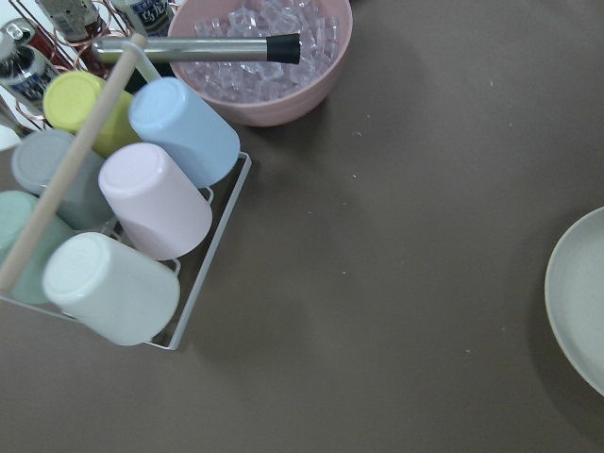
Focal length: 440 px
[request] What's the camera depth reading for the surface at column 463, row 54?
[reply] Somewhere near 52.3 centimeters.
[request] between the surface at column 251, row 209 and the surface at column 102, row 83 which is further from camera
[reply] The farther one is the surface at column 251, row 209.
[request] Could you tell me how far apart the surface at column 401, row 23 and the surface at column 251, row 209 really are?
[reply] Estimated: 30.6 centimeters.
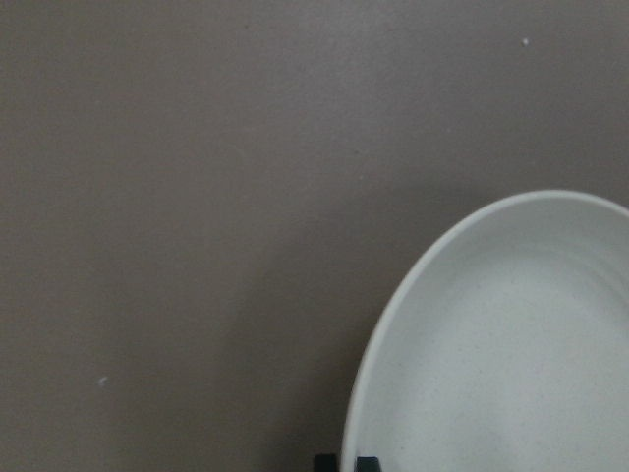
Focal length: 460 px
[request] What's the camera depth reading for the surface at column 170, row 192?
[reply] Somewhere near 16.9 centimeters.
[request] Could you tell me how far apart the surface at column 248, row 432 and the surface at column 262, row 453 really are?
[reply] Estimated: 0.9 centimeters.
